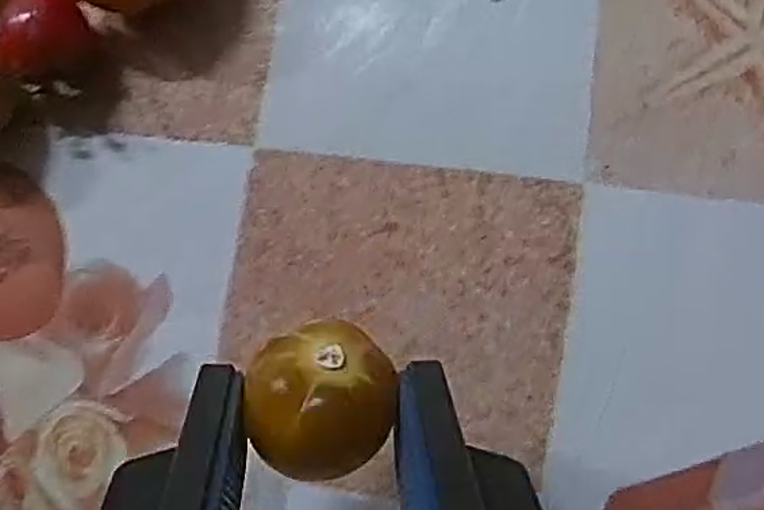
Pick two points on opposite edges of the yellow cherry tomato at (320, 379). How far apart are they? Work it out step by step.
True size ≈ 2.3 cm
Opposite edges: (320, 321), (320, 482)
Size in the image = 482 - 321 = 161 px
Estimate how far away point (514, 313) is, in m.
0.149
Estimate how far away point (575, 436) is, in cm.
14.1
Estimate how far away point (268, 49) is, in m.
0.173
